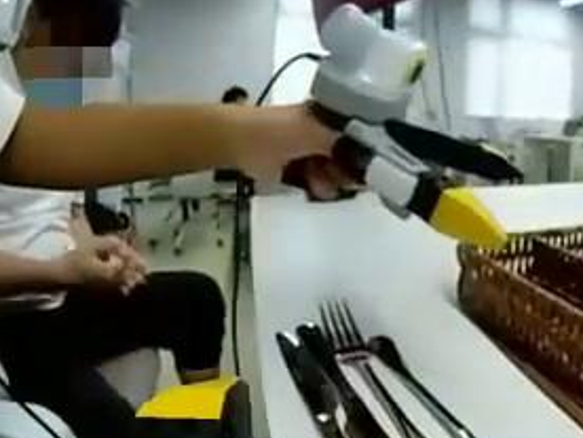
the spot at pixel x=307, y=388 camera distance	0.27m
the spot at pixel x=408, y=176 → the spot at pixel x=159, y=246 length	3.26m
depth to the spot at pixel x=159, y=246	3.33m
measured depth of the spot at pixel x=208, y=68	4.07m
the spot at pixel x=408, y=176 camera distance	0.28m
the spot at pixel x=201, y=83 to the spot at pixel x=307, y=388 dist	4.13m
